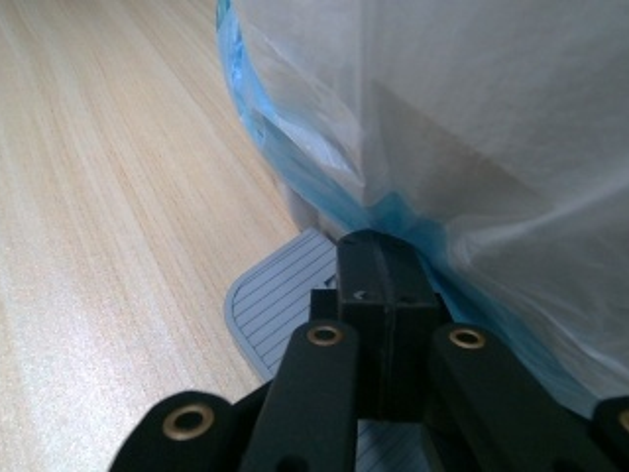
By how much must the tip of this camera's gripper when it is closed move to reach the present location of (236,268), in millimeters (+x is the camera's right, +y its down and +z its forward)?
(-35, 1, 17)

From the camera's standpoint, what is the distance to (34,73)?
180mm

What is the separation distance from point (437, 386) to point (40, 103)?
18.1cm

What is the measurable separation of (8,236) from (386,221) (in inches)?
4.66

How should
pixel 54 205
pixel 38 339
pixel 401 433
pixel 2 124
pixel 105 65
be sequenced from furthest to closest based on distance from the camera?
pixel 105 65
pixel 2 124
pixel 54 205
pixel 38 339
pixel 401 433

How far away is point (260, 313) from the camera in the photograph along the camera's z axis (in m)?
0.111

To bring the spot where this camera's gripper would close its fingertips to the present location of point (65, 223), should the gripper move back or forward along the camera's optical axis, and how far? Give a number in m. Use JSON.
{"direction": "forward", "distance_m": 0.025}

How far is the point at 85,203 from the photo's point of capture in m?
0.142

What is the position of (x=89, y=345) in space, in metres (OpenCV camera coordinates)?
(-0.060, 0.029, 0.114)

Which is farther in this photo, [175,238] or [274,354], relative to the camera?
[175,238]

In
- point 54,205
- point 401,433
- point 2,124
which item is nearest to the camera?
point 401,433

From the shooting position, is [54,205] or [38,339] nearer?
[38,339]

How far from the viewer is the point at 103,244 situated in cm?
13.2

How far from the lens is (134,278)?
0.414 ft

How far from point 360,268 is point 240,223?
6.4 cm

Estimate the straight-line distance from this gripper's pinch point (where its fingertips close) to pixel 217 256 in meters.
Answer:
0.046

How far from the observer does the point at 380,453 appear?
0.086 metres

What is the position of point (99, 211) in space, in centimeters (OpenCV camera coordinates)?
(-7.0, -0.8, 14.0)

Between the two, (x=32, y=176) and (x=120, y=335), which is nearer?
(x=120, y=335)

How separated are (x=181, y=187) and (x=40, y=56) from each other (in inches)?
4.11

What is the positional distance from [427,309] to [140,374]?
0.077 m

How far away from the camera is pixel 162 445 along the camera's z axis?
5.2 cm

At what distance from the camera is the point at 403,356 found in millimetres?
75

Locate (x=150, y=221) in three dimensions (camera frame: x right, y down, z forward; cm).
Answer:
(-5.2, -0.5, 13.8)

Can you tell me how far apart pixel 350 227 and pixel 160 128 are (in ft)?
0.331

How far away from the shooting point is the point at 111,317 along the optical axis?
11.9cm

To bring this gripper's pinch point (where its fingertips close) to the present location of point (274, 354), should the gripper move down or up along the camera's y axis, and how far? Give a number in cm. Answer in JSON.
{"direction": "down", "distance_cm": 2.1}
